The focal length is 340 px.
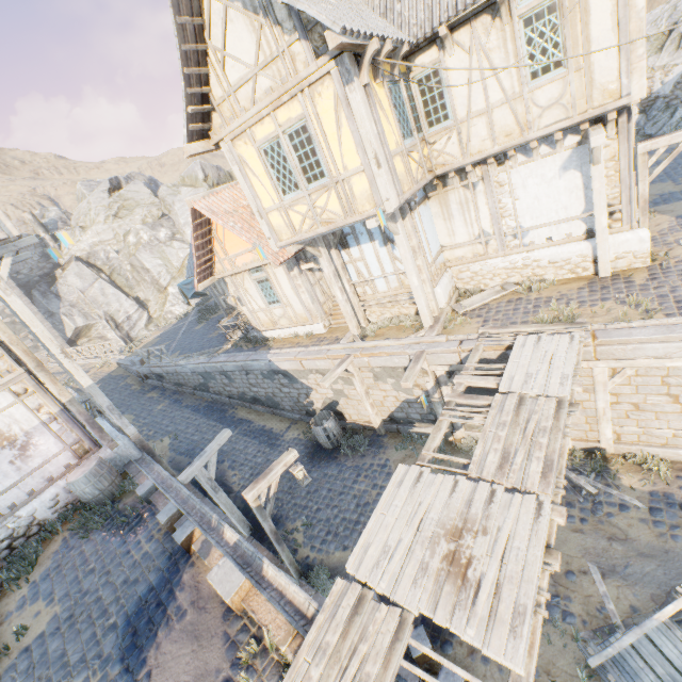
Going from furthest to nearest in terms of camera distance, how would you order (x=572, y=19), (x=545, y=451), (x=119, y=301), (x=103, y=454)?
(x=119, y=301) → (x=103, y=454) → (x=572, y=19) → (x=545, y=451)

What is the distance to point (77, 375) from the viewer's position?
32.2 feet

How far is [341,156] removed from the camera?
24.9 feet

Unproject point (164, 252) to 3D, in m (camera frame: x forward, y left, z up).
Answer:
(39.50, 20.43, 10.31)

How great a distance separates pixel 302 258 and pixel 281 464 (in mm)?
7834

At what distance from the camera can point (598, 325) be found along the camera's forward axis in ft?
25.2

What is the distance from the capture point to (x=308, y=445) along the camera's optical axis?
43.8 ft

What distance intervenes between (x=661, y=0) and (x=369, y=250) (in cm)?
6210

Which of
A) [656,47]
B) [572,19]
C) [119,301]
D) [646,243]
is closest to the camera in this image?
[572,19]

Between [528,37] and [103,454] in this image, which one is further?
[103,454]

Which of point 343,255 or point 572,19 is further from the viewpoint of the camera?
point 343,255

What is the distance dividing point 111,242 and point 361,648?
160 ft

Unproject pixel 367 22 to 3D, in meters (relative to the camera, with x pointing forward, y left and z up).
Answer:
(6.73, -0.52, 6.28)

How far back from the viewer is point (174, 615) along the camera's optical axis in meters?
5.82

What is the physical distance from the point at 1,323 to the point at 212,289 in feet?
37.8

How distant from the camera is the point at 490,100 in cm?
827

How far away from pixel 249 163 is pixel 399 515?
875 centimetres

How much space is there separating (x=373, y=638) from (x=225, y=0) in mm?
11180

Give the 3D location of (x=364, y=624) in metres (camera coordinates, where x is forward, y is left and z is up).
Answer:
(4.38, -0.31, -3.65)

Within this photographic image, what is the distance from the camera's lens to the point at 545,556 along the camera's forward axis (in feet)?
14.0

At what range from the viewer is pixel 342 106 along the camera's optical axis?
6969 mm

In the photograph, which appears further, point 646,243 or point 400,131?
point 646,243

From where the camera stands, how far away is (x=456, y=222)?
35.4ft
